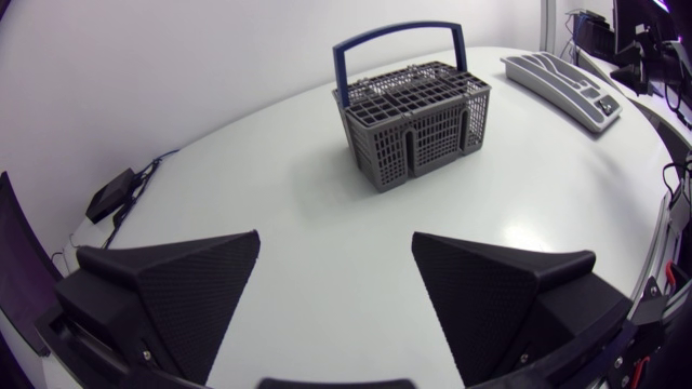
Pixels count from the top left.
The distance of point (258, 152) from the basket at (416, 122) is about 36.3 centimeters.
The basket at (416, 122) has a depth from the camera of 29.9 centimeters.
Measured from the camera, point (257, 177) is 46.6 centimeters away.
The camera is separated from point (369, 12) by 63.5 centimeters.
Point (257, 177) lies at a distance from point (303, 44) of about 43.2 centimeters.
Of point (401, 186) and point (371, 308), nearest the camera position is point (371, 308).
